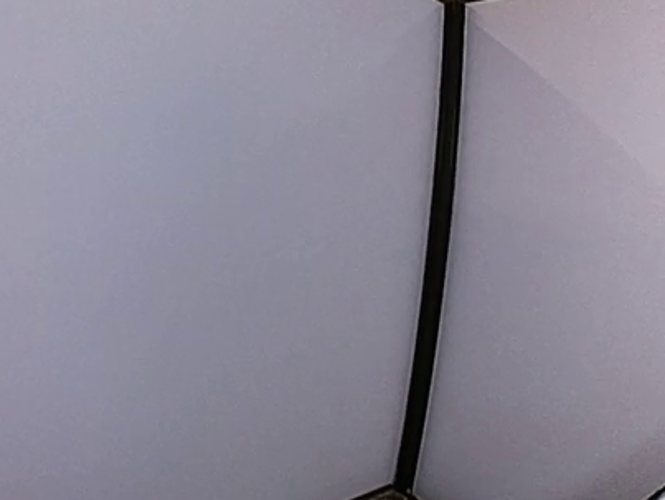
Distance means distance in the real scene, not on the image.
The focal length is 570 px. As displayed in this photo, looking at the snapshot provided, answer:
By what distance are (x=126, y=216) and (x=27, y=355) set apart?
20.7 cm

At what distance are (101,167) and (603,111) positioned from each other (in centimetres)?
72.4

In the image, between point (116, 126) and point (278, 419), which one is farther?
point (278, 419)

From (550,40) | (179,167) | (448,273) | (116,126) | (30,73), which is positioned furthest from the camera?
(448,273)

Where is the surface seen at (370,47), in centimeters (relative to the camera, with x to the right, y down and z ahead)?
(6.3, -32.6, 87.2)

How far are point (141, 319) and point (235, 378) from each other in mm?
181

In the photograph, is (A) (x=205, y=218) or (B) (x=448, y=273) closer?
(A) (x=205, y=218)

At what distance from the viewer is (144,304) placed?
0.687 meters

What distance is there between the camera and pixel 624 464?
2.509 feet

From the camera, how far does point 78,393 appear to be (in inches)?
25.22

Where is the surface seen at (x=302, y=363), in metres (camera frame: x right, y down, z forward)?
(-0.046, 0.179, 0.880)

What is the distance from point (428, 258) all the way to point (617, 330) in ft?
1.255

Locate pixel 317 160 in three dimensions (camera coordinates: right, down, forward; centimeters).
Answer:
(-2.2, -13.3, 83.8)

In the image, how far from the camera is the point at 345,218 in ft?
2.929

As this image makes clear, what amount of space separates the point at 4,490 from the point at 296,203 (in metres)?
0.568

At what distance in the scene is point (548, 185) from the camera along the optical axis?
0.879 m

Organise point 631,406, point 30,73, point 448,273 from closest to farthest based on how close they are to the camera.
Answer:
point 30,73 → point 631,406 → point 448,273

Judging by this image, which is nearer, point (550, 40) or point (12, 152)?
point (12, 152)

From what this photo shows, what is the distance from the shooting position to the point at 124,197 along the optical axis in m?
0.647

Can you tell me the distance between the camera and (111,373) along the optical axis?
667 mm

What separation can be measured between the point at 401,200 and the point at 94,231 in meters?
0.534

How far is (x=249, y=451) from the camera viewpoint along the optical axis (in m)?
0.835

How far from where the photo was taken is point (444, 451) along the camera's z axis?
41.12 inches
